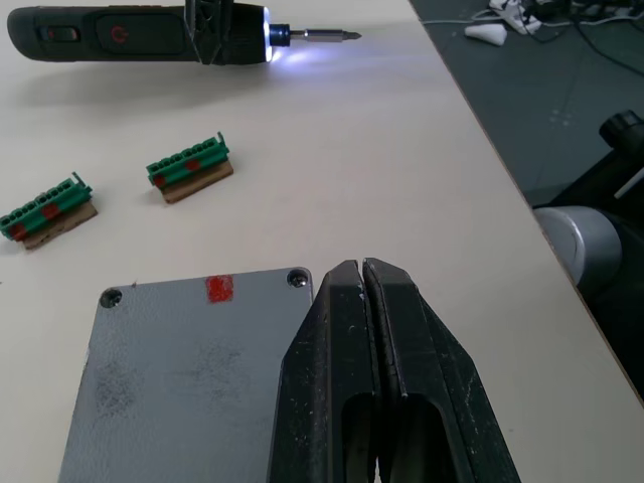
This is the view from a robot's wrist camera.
**Question:** How far does the lid at x=182, y=373 lie from the point of view of this shot? Reply in plain English.
**Answer:** Along the camera's viewing axis, the lid at x=182, y=373 is 11.7 cm out.

**Question:** How far does the camera sit from the point at x=523, y=233? Reply in plain English.
**Answer:** The point at x=523, y=233 has a depth from the camera of 20.0 cm.

**Question:** Find the distance between the point at x=111, y=454 and the lid at x=182, y=373. Reply in plain English.
**Answer:** distance from the point at x=111, y=454 to the lid at x=182, y=373 is roughly 2.7 cm

**Question:** Does the point at x=109, y=401 lie beyond 20 cm of the camera?
**Answer:** nope

**Question:** I want to know how far the point at x=180, y=152 is from the camera. Reply in plain English.
**Answer:** The depth of the point at x=180, y=152 is 21.7 cm.

**Question:** Which is the more distant of the point at x=327, y=280 and the point at x=43, y=31? Reply in plain English.
**Answer:** Of the point at x=327, y=280 and the point at x=43, y=31, the one sitting further away is the point at x=43, y=31.

**Question:** Estimate the distance that separates the point at x=180, y=152 and the point at x=34, y=43. Reply in plain English.
**Answer:** The estimated distance from the point at x=34, y=43 to the point at x=180, y=152 is 12.8 cm.

